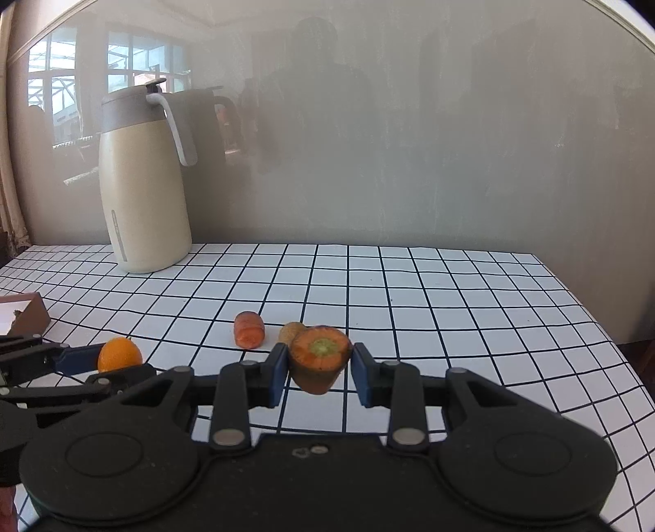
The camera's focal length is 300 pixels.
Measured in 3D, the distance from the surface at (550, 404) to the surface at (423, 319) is 16.4 cm.
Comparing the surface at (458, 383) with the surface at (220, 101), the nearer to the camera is the surface at (458, 383).
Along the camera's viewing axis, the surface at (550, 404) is 19.4 cm out.
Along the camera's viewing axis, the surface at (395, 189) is 45.3 cm out.
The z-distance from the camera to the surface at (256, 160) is 45.1 cm.
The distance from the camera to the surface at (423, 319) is 31.2 cm.
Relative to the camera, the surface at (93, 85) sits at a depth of 38.4 cm.
